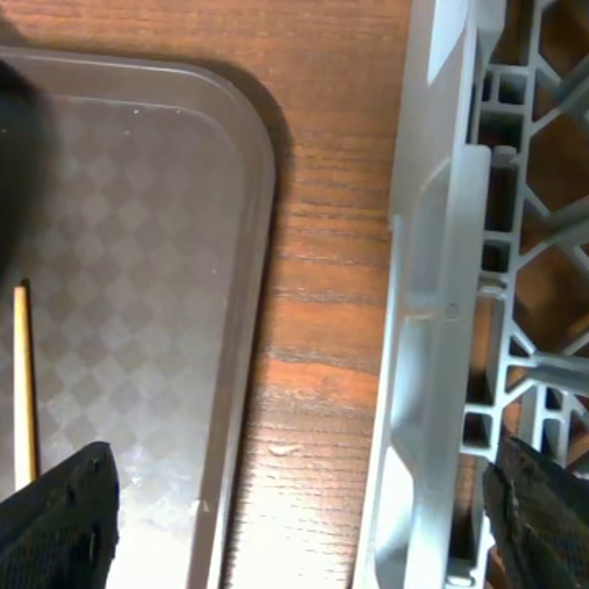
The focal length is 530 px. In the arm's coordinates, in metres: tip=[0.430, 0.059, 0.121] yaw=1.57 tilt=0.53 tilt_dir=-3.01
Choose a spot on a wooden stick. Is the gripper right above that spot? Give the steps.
Wooden stick: at (22, 310)
Spot straight below the gripper: (318, 406)
Error right in the picture ≈ -0.130 m
Error up in the picture ≈ 0.040 m
Picture right, in the arm's axes = (cos(yaw), sin(yaw)) = (cos(1.57), sin(1.57)) = (0.001, 1.000)
Picture up, in the arm's axes = (-sin(yaw), cos(yaw)) = (-1.000, 0.001)
Move = error right × picture right + error up × picture up = -0.130 × (0.001, 1.000) + 0.040 × (-1.000, 0.001) = (-0.040, -0.130) m
Goal = tip + move = (0.430, 0.059) + (-0.040, -0.130) = (0.390, -0.071) m
Distance to move = √((-0.040)² + (-0.130)²) = 0.136 m
Lined up (within 0.02 m)? 0.136 ≥ 0.02, so no
